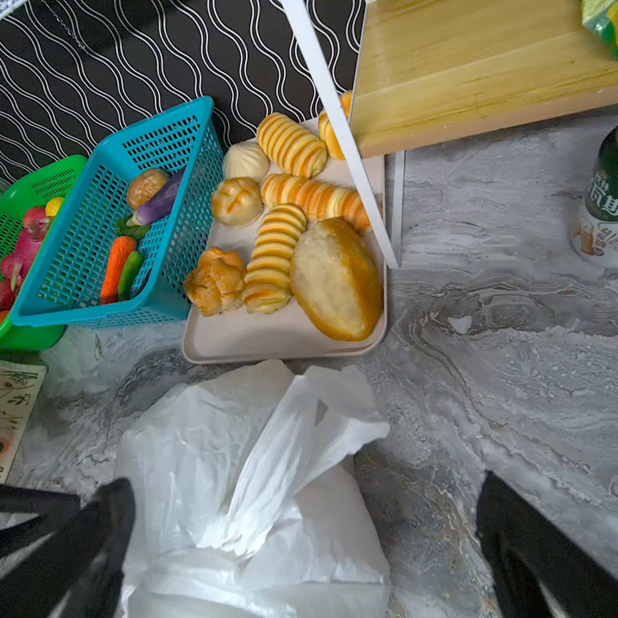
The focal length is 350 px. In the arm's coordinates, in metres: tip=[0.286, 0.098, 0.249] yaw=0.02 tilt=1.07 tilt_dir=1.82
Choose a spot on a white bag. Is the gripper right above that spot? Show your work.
White bag: pixel (254, 533)
Where the gripper would land: (417, 518)
Error right in the image ~ -0.066 m
Error up in the image ~ -0.009 m
Image right, in the arm's axes = (cos(yaw), sin(yaw)) = (cos(0.02), sin(0.02)) = (1.000, 0.020)
Image up, in the arm's axes = (-sin(yaw), cos(yaw)) = (-0.020, 1.000)
Move = error right * image right + error up * image up = -0.066 * (1.000, 0.020) + (-0.009) * (-0.020, 1.000) = (-0.066, -0.010) m
Goal = tip + move = (0.286, 0.098) + (-0.066, -0.010) = (0.220, 0.088) m
Distance to move = sqrt((-0.066)**2 + (-0.010)**2) = 0.067 m
Lined up (within 0.02 m)? 0.067 >= 0.02, so no
